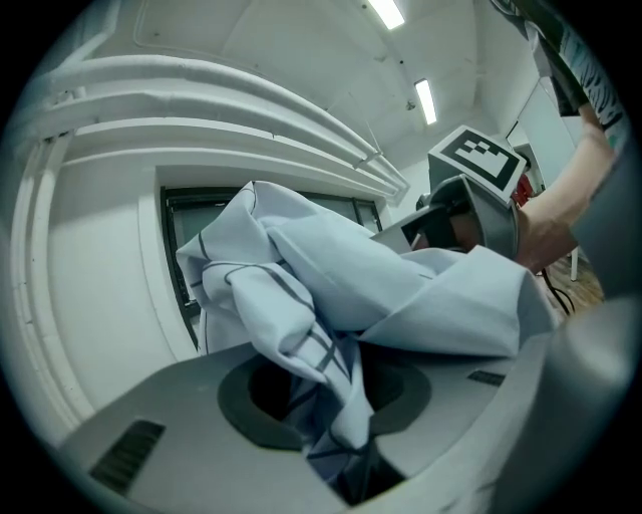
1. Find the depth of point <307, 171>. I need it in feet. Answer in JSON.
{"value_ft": 4.7}
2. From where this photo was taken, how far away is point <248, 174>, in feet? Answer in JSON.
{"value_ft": 3.4}
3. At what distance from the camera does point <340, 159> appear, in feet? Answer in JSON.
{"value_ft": 5.1}
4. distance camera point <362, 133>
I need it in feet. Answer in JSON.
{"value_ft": 8.8}
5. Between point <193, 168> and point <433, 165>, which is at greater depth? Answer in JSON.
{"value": "point <193, 168>"}
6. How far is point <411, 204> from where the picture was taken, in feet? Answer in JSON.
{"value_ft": 11.3}
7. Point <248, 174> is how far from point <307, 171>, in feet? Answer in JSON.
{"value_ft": 2.0}
